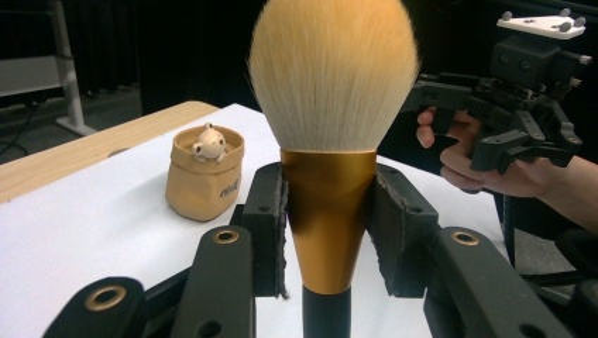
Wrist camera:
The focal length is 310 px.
The point at (x=385, y=300) is at a depth of 28.9 cm.
Along the camera's viewing axis, the point at (x=285, y=14) is 7.2 cm out.
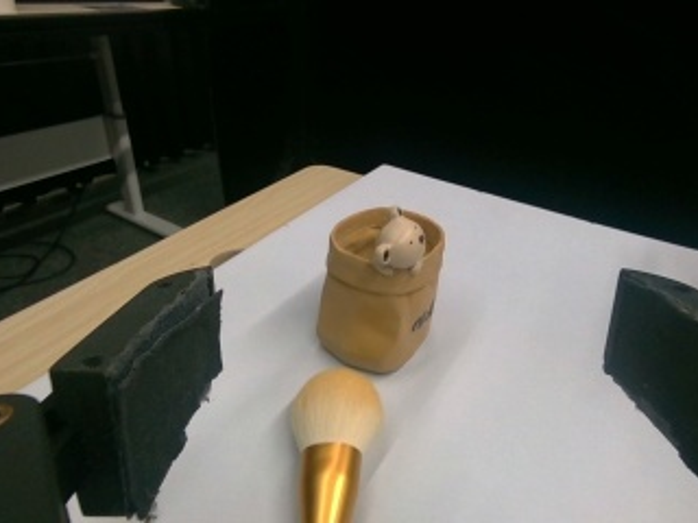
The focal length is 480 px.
The point at (x=378, y=271) is at a depth of 25.8 cm.
Along the camera's viewing axis, the point at (x=88, y=236) is 172.7 cm out.
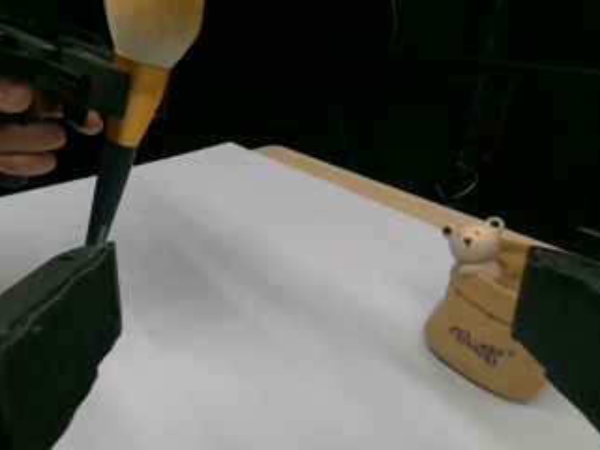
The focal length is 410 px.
The point at (x=304, y=199) is at a depth of 50.8 cm.
Along the camera's viewing axis, the point at (x=160, y=38) is 18.1 cm out.
